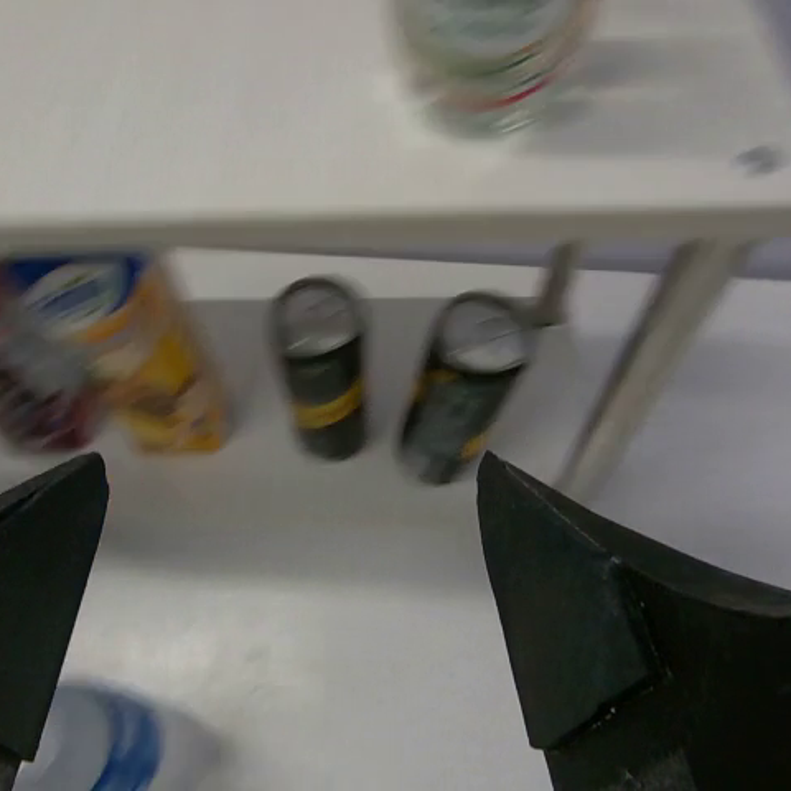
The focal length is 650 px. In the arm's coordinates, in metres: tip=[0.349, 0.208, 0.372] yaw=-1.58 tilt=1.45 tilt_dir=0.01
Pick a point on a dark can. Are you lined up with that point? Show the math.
Dark can: pixel (318, 322)
Going straight down, the gripper lands at: (381, 695)
Error right in the picture ≈ -0.014 m
Error up in the picture ≈ 0.163 m
Picture right, in the arm's axes = (cos(yaw), sin(yaw)) = (cos(-1.58), sin(-1.58)) = (-0.009, -1.000)
Picture up, in the arm's axes = (-sin(yaw), cos(yaw)) = (1.000, -0.009)
Move = error right · picture right + error up · picture up = -0.014 · (-0.009, -1.000) + 0.163 · (1.000, -0.009) = (0.163, 0.013) m
Goal = tip + move = (0.349, 0.208) + (0.163, 0.013) = (0.512, 0.221) m
Distance to move = √(0.163² + 0.013²) = 0.164 m
Lined up (within 0.02 m)? 0.164 ≥ 0.02, so no
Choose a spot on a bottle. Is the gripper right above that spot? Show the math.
Bottle: pixel (486, 61)
Going straight down, the gripper lands at: (381, 695)
Error right in the picture ≈ 0.061 m
Error up in the picture ≈ 0.129 m
Picture right, in the arm's axes = (cos(yaw), sin(yaw)) = (cos(-1.58), sin(-1.58)) = (-0.009, -1.000)
Picture up, in the arm's axes = (-sin(yaw), cos(yaw)) = (1.000, -0.009)
Move = error right · picture right + error up · picture up = 0.061 · (-0.009, -1.000) + 0.129 · (1.000, -0.009) = (0.128, -0.062) m
Goal = tip + move = (0.349, 0.208) + (0.128, -0.062) = (0.477, 0.146) m
Distance to move = √(0.128² + (-0.062)²) = 0.142 m
Lined up (within 0.02 m)? 0.142 ≥ 0.02, so no
